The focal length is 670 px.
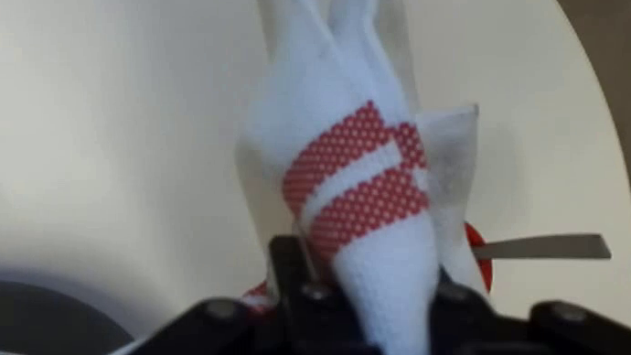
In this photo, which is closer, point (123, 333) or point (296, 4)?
point (296, 4)

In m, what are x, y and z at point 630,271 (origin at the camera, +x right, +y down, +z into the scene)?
(0.235, 0.071, 0.546)

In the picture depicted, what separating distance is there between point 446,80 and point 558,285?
0.645ft

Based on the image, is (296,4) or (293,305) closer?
(293,305)

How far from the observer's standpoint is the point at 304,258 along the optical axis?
150mm

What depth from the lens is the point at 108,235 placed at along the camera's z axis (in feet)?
1.361

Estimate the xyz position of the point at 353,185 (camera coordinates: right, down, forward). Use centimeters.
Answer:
(0.7, 0.2, 13.9)

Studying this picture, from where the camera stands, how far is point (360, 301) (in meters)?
0.126

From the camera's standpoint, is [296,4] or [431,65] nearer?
[296,4]

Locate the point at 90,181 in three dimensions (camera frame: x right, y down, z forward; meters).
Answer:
(-0.139, 0.002, 0.400)

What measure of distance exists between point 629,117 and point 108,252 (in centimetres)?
120.3

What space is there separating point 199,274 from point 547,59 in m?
0.266

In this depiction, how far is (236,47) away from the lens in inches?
15.74

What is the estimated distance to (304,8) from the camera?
0.552ft

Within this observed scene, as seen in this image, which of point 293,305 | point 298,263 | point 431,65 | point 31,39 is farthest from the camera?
point 431,65

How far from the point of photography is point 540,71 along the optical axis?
18.23 inches

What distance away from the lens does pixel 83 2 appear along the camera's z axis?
1.198 ft

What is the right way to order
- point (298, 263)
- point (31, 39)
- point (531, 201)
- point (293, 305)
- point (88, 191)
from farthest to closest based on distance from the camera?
point (531, 201) → point (88, 191) → point (31, 39) → point (298, 263) → point (293, 305)

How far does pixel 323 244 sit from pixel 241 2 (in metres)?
0.283

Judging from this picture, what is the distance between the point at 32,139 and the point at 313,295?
305 mm

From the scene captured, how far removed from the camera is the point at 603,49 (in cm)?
131.0

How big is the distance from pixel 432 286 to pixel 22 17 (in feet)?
1.022

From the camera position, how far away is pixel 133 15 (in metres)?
0.376
